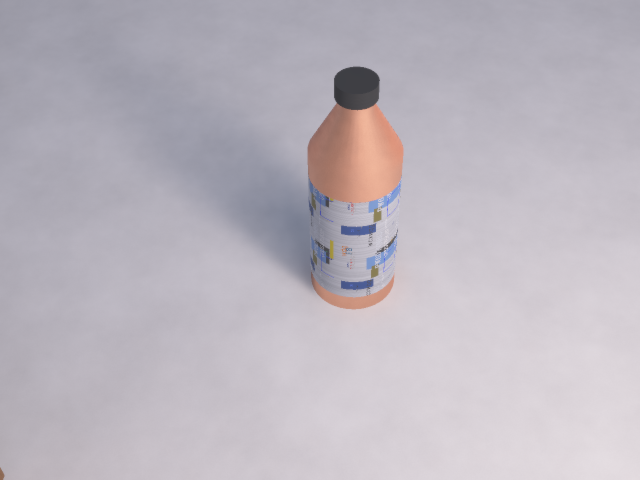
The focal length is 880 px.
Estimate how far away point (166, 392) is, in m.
0.647
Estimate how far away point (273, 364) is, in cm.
66.3
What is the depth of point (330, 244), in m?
0.651
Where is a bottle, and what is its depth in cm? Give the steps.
Pixel: (354, 195)
Edges: (308, 188), (400, 188)
Apparent size = 400 - 308 = 92 px
Real size ~ 6.5 cm
Depth = focal length * real size / apparent size = 880 * 6.5 / 92 = 62.2 cm
